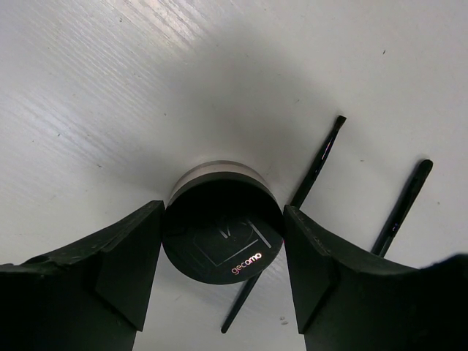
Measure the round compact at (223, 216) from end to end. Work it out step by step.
Actual size ≈ 6.5 cm
Endpoints: (223, 161), (223, 284)
Size in the image = 284 − 161 = 123 px
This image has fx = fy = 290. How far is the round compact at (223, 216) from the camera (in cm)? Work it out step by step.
Distance = focal length × actual size ÷ size in the image = 290 × 6.5 ÷ 123 = 15.3 cm
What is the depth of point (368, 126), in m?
0.157
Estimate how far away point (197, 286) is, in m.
0.186
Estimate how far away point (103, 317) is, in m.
0.082
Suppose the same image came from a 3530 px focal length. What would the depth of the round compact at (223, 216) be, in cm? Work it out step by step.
Distance = focal length × actual size ÷ size in the image = 3530 × 6.5 ÷ 123 = 186.5 cm
